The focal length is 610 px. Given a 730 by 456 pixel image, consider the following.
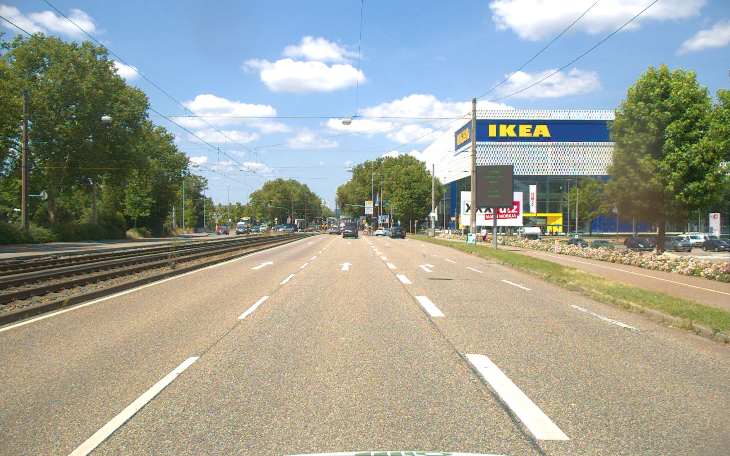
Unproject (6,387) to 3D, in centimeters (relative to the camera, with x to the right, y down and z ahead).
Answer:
(-341, 145, 574)

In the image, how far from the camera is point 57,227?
5335 cm

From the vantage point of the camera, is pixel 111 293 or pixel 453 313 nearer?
pixel 453 313

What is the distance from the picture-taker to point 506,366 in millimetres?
6783

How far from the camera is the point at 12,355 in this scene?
7.06 meters

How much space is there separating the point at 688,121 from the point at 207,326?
2252 cm

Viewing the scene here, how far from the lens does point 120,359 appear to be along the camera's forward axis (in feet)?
22.8

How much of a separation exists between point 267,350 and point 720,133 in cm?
1445

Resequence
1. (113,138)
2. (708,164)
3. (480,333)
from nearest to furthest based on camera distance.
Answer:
(480,333) → (708,164) → (113,138)

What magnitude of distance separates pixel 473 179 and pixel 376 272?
32620 millimetres

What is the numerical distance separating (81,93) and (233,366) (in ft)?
166

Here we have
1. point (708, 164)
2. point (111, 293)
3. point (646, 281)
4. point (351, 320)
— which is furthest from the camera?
point (708, 164)

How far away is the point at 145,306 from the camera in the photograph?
11211mm

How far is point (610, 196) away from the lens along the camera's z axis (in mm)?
27785

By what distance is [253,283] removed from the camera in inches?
623

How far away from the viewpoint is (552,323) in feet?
31.9

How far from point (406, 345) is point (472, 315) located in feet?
9.37

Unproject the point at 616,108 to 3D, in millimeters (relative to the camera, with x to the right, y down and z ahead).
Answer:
(10752, -4856, 26922)

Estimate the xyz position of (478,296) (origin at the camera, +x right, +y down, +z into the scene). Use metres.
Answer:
(2.36, 1.50, 13.47)

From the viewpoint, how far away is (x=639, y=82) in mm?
26920

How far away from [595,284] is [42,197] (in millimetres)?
45351

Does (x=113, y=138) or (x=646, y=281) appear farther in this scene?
(x=113, y=138)

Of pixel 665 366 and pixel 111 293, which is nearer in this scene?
pixel 665 366
